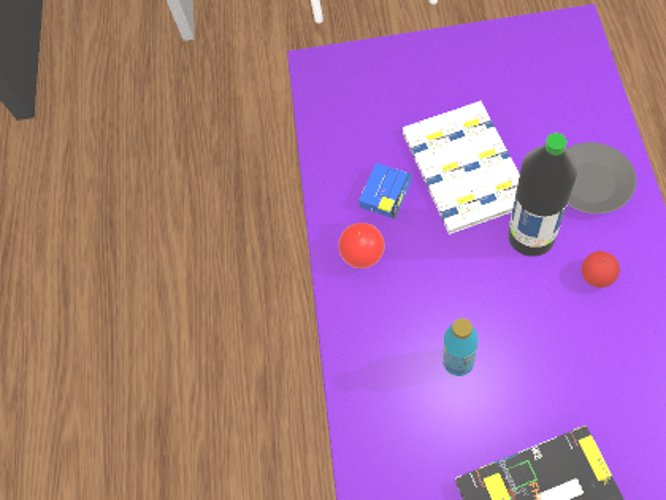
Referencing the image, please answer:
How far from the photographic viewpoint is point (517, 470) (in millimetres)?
1201

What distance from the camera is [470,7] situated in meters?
2.451

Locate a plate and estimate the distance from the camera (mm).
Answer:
(601, 178), 1435 mm

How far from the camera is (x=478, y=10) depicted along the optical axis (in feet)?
8.011

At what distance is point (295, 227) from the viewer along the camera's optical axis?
7.112 ft

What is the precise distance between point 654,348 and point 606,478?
250mm

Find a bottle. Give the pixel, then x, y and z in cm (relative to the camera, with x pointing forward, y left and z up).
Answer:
(460,348), at (119.0, -20.3, -15.5)

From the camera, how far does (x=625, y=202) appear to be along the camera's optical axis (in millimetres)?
1385

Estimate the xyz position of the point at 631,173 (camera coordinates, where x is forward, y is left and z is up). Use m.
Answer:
(1.412, -0.566, 0.144)

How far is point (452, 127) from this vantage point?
150.9 cm

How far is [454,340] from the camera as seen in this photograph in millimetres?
1185

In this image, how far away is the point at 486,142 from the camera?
1486 mm

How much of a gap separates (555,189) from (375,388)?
45.4 cm

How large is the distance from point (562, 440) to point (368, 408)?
0.324 metres

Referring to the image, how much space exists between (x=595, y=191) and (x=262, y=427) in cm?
101.1

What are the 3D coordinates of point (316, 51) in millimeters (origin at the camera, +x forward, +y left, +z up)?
(1655, 34, 430)
